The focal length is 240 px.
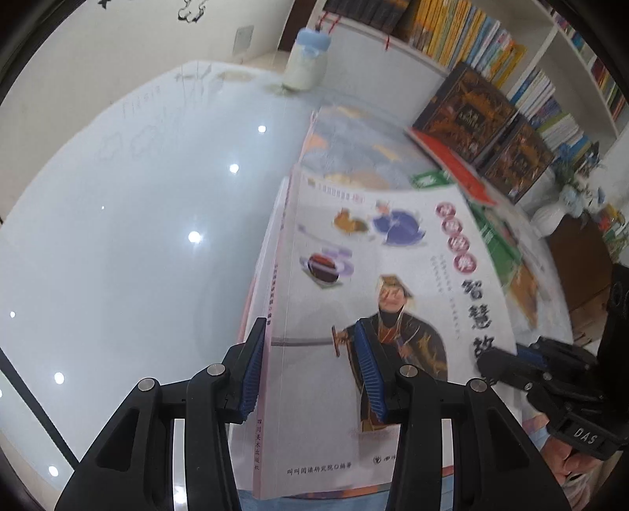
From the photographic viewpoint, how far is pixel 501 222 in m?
0.37

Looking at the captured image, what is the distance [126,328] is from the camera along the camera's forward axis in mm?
125

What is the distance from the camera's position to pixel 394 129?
1.438 ft

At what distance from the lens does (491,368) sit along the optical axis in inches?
4.13

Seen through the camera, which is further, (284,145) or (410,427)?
(284,145)

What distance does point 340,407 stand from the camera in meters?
0.11

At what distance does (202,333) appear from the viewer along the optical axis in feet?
0.47

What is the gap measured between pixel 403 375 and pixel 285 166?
238 millimetres

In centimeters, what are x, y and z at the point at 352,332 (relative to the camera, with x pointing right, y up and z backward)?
(2.3, -4.0, -13.3)

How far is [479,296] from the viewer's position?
0.462 feet

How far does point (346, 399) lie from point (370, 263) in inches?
3.70

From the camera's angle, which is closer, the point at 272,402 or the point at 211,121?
the point at 272,402

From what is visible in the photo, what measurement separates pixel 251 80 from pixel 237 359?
51.2 cm

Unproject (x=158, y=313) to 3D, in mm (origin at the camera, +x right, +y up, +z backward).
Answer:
(-106, -35, -139)

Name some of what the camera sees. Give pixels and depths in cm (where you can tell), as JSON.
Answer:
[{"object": "white illustrated paperback book", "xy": [377, 275], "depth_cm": 16.3}, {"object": "blue cap", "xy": [313, 39]}, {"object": "bookshelf", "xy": [471, 35]}, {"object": "white picture book", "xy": [377, 298], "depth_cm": 15.3}, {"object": "glossy white table", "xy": [137, 235], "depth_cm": 16.1}]

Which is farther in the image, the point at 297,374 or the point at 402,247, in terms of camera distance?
the point at 402,247

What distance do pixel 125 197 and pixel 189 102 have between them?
21.9cm

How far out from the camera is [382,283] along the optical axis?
160mm
